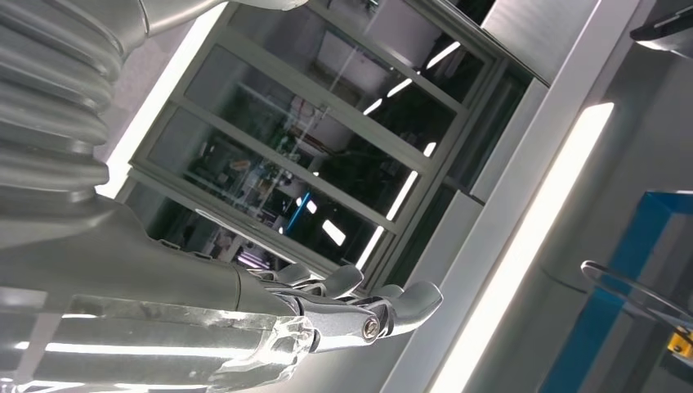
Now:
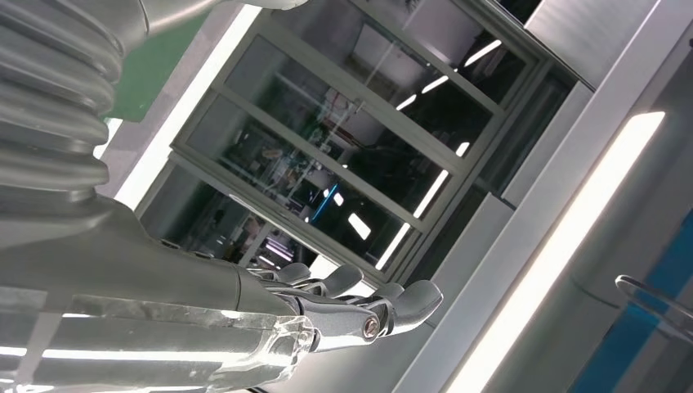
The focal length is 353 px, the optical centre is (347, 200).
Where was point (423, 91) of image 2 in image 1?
[388, 94]
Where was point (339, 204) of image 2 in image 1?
[312, 212]
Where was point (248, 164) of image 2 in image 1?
[215, 177]
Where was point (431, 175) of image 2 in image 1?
[401, 177]
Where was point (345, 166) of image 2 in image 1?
[316, 174]
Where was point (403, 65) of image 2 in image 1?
[367, 70]
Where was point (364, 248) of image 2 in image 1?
[340, 254]
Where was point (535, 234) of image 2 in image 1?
[505, 228]
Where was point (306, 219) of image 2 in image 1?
[280, 230]
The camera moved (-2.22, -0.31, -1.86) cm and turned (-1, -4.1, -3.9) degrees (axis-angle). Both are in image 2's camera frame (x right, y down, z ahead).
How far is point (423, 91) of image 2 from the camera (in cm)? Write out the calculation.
Match in image 1: (388, 94)
Lens distortion: small
Corrected for the turn = (388, 94) rotated by (1, 4.1, 3.9) degrees = (422, 90)
Parallax in x = 422 - 423 = -1 px, too small to triangulate
Depth: about 302.0 cm
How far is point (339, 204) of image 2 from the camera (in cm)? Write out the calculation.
Match in image 1: (312, 212)
Lens distortion: small
Corrected for the turn = (312, 212) rotated by (1, 4.1, 3.9) degrees = (337, 204)
Parallax in x = 337 - 339 = -2 px, too small to triangulate
Depth: about 296.9 cm
